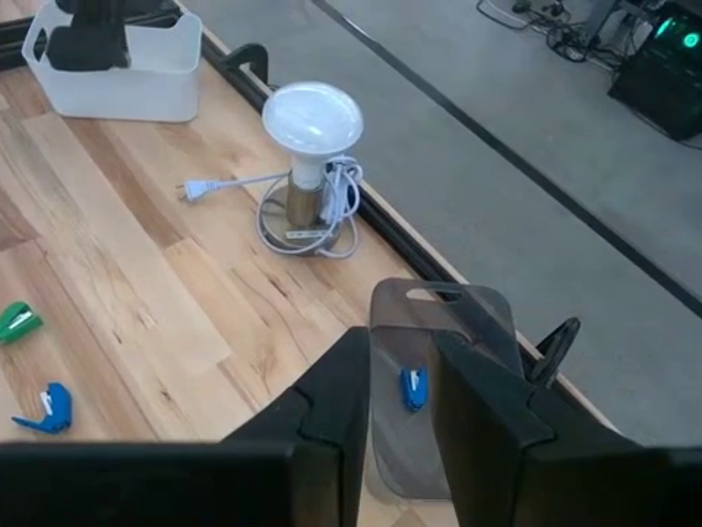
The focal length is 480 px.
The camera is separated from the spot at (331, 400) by 0.07 meters.
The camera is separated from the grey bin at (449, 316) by 0.52 meters.
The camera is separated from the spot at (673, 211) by 2.07 meters.
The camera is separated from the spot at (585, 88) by 2.55 meters.
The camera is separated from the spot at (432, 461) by 0.45 meters.
